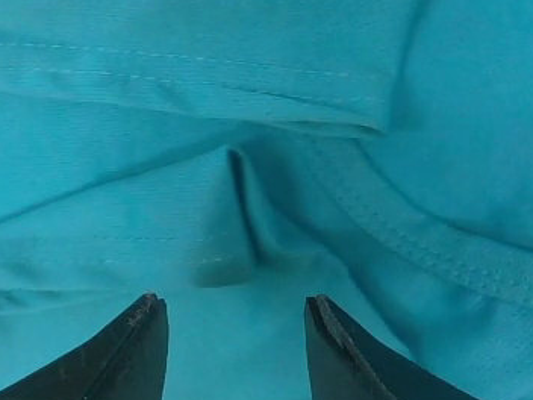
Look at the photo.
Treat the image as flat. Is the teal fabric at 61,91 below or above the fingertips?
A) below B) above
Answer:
B)
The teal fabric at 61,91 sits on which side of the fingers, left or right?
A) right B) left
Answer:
B)
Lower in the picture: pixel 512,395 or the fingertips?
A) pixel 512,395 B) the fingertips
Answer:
A)
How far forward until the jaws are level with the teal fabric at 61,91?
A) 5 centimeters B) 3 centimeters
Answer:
A)
